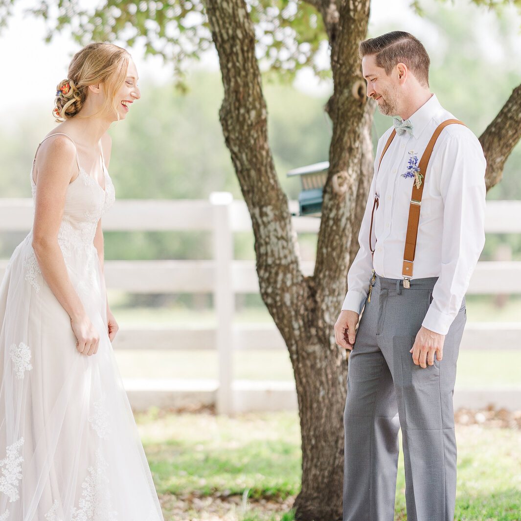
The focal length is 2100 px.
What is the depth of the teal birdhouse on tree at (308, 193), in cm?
1033.6
